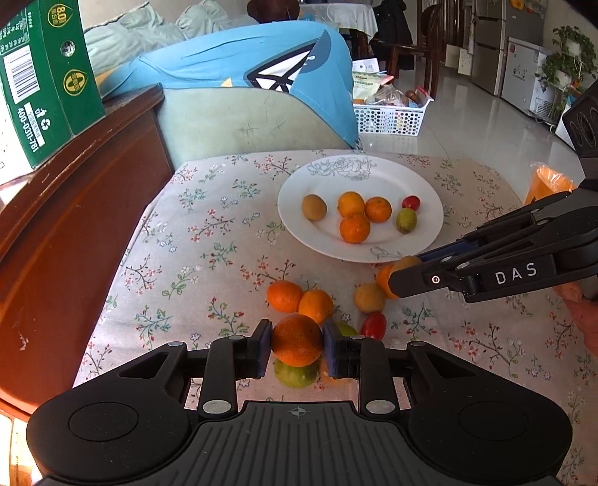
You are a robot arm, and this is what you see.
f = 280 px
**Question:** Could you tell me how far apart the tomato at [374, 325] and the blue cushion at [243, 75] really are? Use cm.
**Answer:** ~37.4 cm

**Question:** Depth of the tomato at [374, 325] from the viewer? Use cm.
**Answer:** ~21.9 cm

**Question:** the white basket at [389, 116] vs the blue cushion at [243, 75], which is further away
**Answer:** the white basket

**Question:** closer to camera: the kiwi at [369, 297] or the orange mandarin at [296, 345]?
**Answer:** the orange mandarin

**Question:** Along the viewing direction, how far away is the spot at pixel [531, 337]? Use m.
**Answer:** ~0.198 m

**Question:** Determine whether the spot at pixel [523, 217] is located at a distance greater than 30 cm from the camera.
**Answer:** no

